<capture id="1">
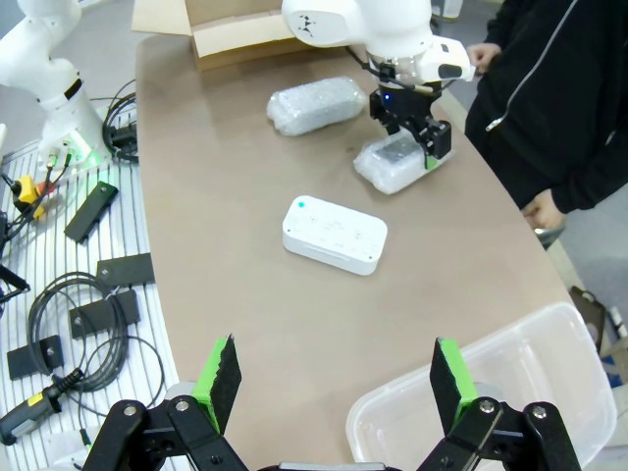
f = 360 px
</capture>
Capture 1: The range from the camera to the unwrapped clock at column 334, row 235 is eighteen inches.
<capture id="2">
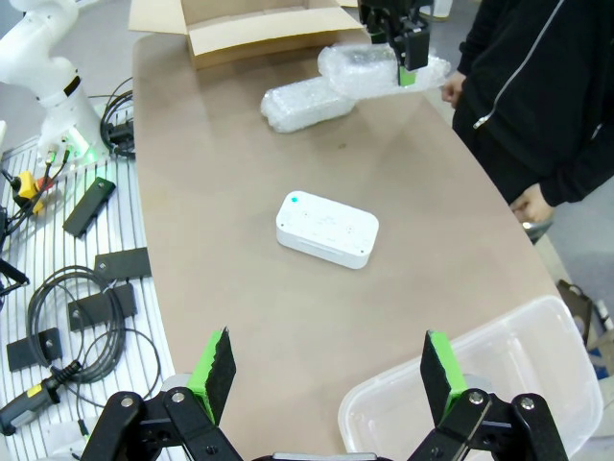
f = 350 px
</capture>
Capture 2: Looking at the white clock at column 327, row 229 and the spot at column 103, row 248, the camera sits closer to the white clock at column 327, row 229.
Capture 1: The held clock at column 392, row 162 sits twenty inches from the camera.
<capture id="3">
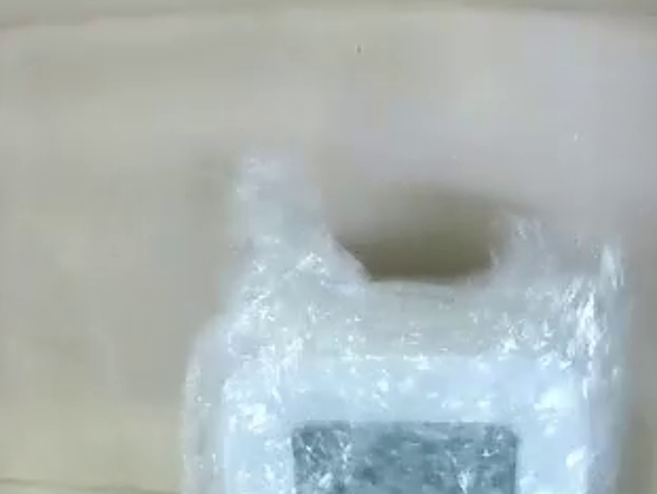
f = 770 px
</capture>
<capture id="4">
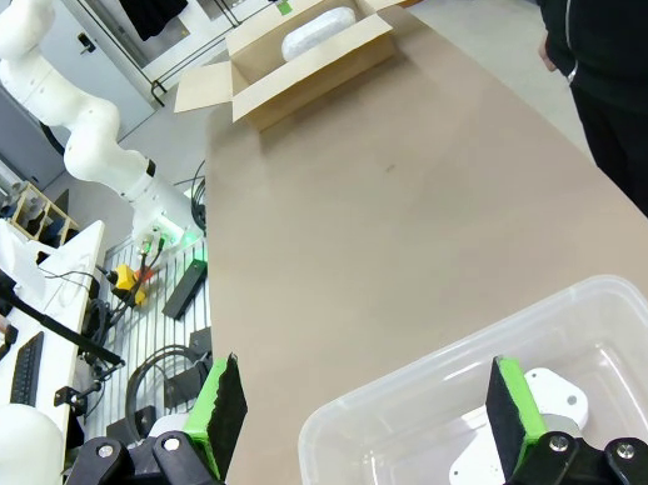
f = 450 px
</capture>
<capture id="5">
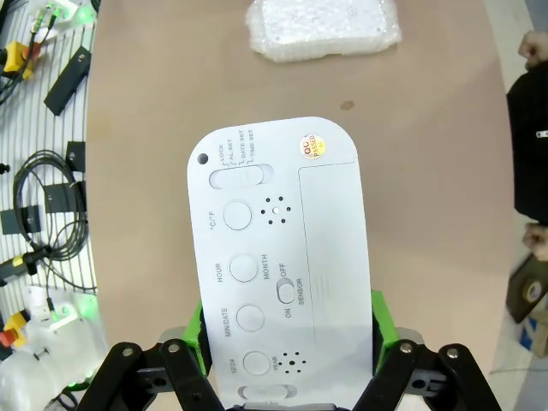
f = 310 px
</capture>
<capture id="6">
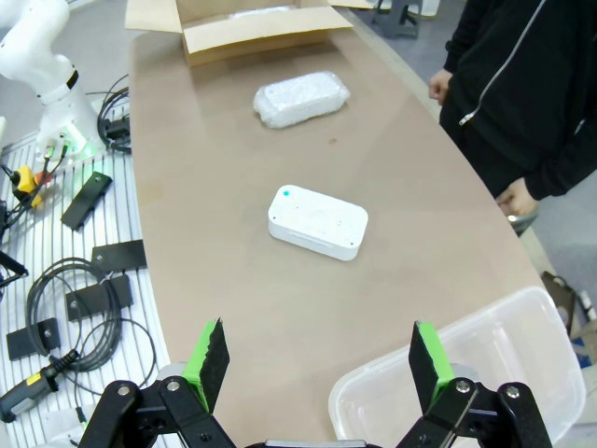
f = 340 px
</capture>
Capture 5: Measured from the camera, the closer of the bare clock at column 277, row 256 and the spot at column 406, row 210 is the bare clock at column 277, row 256.
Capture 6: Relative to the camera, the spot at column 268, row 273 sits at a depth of nineteen inches.
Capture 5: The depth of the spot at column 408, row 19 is thirteen inches.
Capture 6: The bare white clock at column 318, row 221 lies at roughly eighteen inches from the camera.
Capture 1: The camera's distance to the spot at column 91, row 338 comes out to twenty-two inches.
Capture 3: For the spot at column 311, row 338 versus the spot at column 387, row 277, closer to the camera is the spot at column 311, row 338.
